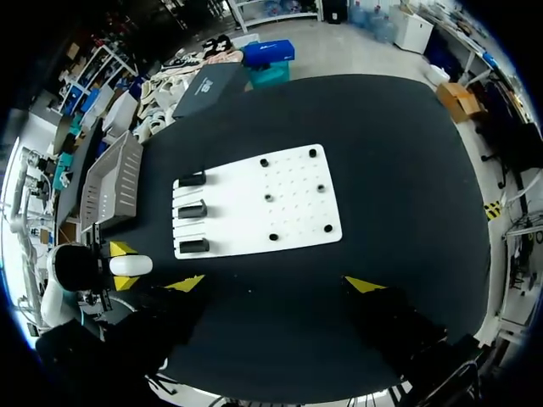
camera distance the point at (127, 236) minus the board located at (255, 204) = 0.08 metres.
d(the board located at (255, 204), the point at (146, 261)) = 0.18 metres.
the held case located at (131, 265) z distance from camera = 0.14 metres.
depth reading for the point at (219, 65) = 0.56 metres.
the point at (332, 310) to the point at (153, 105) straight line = 1.21 metres.
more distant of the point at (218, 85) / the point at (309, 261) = The point at (218, 85).
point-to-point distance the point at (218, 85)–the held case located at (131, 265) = 0.69 metres.
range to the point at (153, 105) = 0.72 metres.
